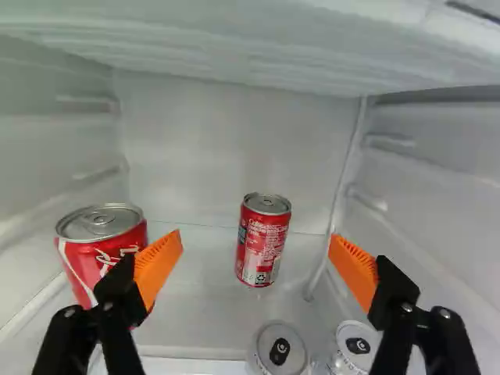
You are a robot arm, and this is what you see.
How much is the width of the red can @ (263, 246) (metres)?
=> 0.053 m
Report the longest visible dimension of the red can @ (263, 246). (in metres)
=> 0.109 m
